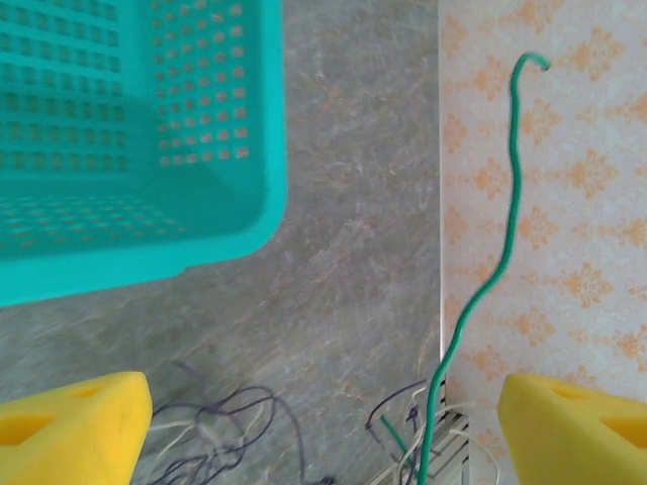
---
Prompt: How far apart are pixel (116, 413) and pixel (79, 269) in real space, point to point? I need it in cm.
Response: About 8.7 centimetres.

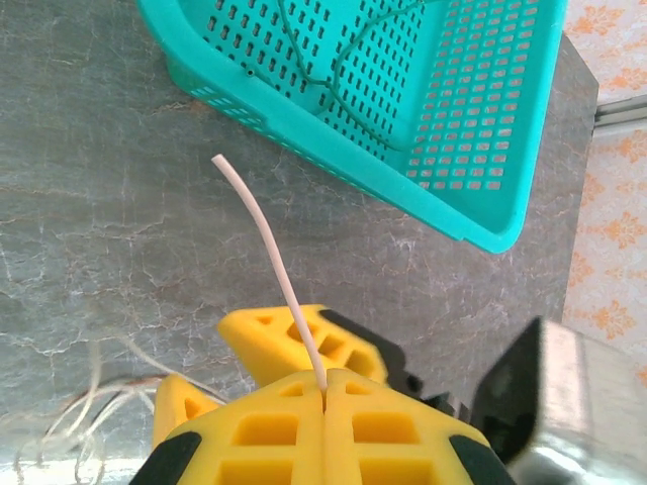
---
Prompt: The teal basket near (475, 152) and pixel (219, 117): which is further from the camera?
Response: The teal basket near (475, 152).

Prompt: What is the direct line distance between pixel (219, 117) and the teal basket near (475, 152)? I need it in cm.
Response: About 18.8 centimetres.

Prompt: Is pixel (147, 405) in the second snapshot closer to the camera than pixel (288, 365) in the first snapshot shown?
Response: Yes.

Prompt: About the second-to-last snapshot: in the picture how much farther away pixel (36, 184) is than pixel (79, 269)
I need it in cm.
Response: About 7.1 centimetres.

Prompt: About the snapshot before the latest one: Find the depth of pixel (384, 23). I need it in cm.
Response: About 43.4 centimetres.

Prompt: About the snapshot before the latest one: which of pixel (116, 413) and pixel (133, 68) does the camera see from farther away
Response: Pixel (133, 68).

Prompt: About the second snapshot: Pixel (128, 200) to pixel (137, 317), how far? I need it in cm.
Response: About 6.6 centimetres.

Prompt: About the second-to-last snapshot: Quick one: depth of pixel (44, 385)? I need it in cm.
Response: About 23.3 centimetres.

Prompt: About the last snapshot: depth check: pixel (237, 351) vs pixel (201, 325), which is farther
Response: Pixel (201, 325).

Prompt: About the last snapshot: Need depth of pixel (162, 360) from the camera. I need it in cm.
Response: About 23.4 centimetres.

